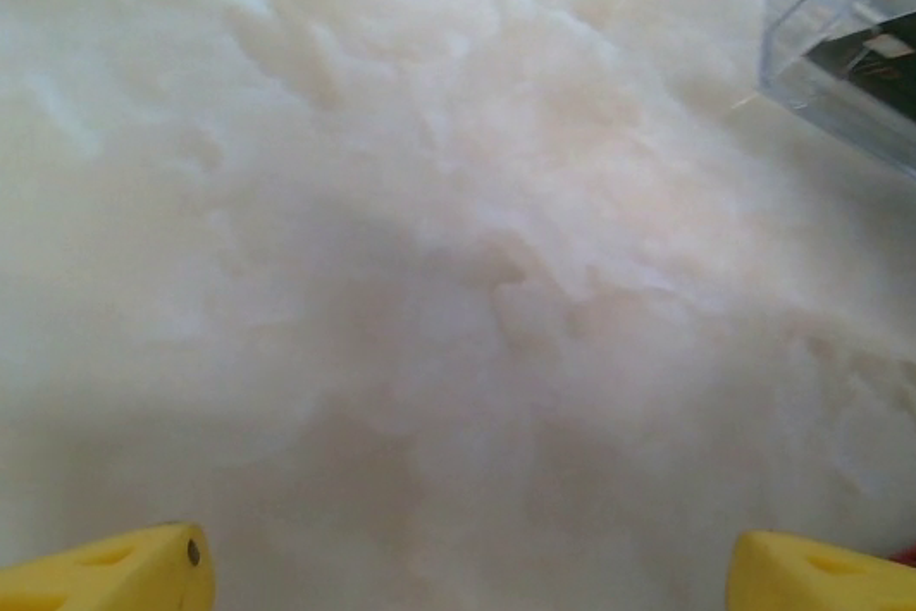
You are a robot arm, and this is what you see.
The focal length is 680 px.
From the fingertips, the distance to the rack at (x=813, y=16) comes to 9 in.
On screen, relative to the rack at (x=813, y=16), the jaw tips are lower.
